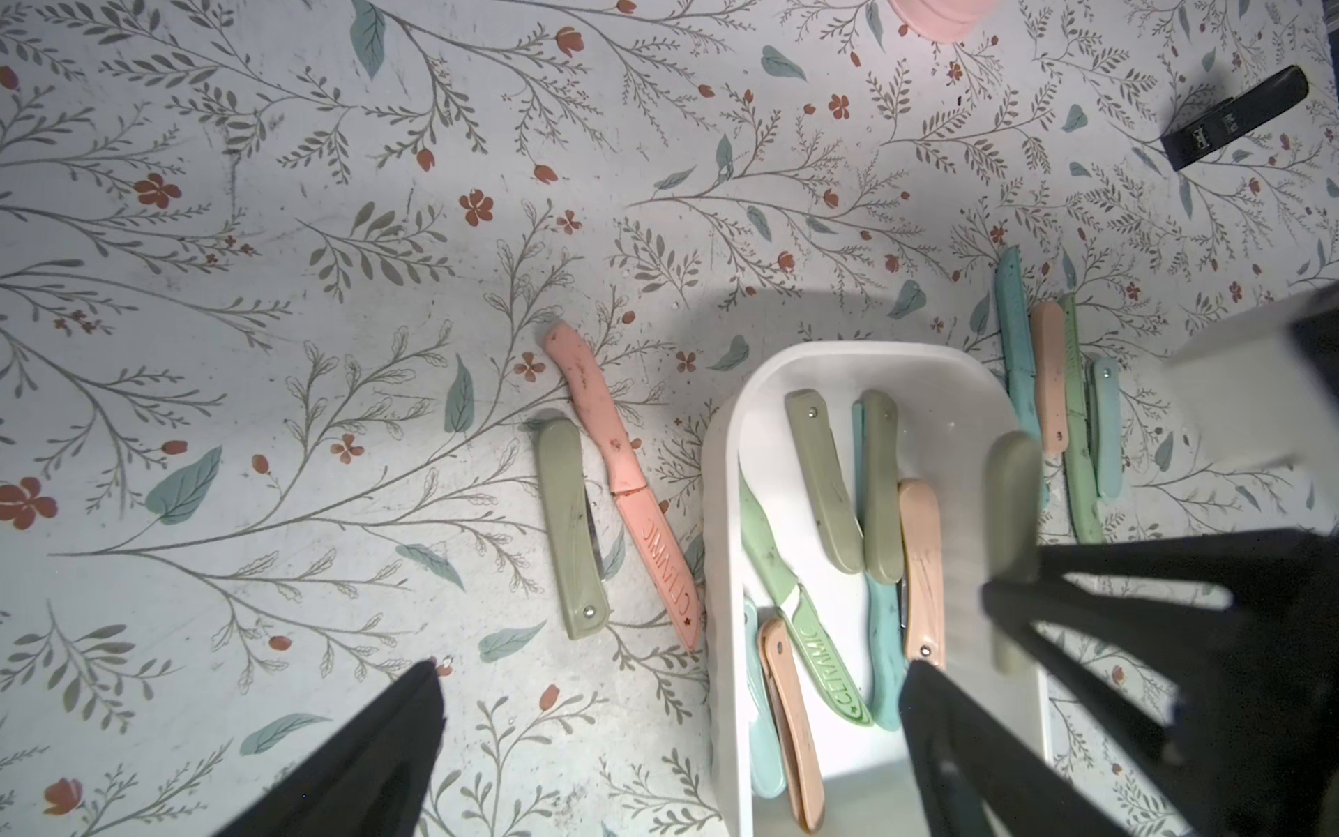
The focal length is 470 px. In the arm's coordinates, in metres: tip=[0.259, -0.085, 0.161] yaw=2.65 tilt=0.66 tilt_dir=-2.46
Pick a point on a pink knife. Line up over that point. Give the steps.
Pink knife: at (623, 499)
Going straight down, the gripper lands at: (586, 566)
Gap right in the image ~ 0.018 m
Gap up in the image ~ 0.029 m
Image right, in the arm's axes = (cos(yaw), sin(yaw)) = (cos(2.65), sin(2.65)) = (-0.882, 0.472)
Image up, in the arm's axes = (-sin(yaw), cos(yaw)) = (-0.472, -0.882)
Move = gap right * image right + gap up * image up = 0.018 * (-0.882, 0.472) + 0.029 * (-0.472, -0.882) = (-0.030, -0.017) m
New position = tip + move = (0.259, -0.085) + (-0.030, -0.017) = (0.229, -0.102) m
Length of the move = sqrt((-0.030)**2 + (-0.017)**2) = 0.034 m
Lined up before the move (within 0.02 m)? 0.034 >= 0.02, so no
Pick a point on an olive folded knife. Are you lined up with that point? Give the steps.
Olive folded knife: at (568, 529)
Going straight down, the gripper lands at: (586, 566)
Gap right in the image ~ -0.009 m
Gap up in the image ~ 0.017 m
Image right, in the arm's axes = (cos(yaw), sin(yaw)) = (cos(2.65), sin(2.65)) = (-0.882, 0.472)
Image up, in the arm's axes = (-sin(yaw), cos(yaw)) = (-0.472, -0.882)
Move = gap right * image right + gap up * image up = -0.009 * (-0.882, 0.472) + 0.017 * (-0.472, -0.882) = (0.000, -0.019) m
New position = tip + move = (0.259, -0.085) + (0.000, -0.019) = (0.259, -0.104) m
Length of the move = sqrt(0.000**2 + (-0.019)**2) = 0.019 m
Lined up (within 0.02 m)? 0.019 < 0.02, so yes
